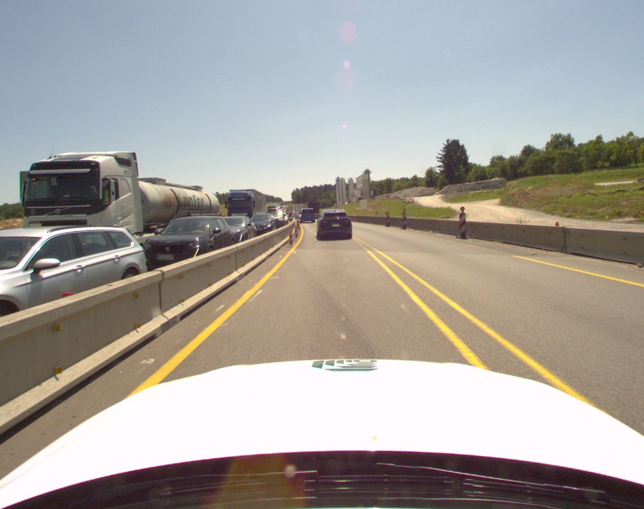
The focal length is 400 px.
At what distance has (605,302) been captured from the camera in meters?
6.02

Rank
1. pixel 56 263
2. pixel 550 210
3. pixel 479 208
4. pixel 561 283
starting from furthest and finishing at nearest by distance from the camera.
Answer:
pixel 479 208 → pixel 550 210 → pixel 561 283 → pixel 56 263

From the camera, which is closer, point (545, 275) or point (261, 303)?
point (261, 303)

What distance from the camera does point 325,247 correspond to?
17111 millimetres

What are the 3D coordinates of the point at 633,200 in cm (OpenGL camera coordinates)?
(2543, 438, -3126)

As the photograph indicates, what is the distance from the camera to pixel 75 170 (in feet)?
41.8

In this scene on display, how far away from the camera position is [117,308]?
466 cm

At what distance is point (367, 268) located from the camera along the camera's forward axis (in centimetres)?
1052

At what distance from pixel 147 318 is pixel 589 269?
9.06 meters

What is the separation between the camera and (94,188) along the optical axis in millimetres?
14649

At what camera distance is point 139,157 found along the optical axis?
48.4 feet

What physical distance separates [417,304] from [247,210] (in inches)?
1403

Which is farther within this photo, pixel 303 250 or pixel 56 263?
pixel 303 250

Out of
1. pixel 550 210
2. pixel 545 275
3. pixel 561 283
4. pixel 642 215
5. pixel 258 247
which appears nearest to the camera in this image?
pixel 561 283

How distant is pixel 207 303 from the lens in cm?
723

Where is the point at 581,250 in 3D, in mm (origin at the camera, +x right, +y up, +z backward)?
(7425, 126, -11143)

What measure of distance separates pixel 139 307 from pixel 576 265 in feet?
31.1

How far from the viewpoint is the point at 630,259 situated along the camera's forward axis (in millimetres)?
9521

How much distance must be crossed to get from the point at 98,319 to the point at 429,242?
14.8 meters

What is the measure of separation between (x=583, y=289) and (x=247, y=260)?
762 cm

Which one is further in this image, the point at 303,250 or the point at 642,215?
the point at 642,215

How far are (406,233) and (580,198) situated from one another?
24.5m

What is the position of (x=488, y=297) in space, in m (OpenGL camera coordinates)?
(2.81, -0.70, -6.76)
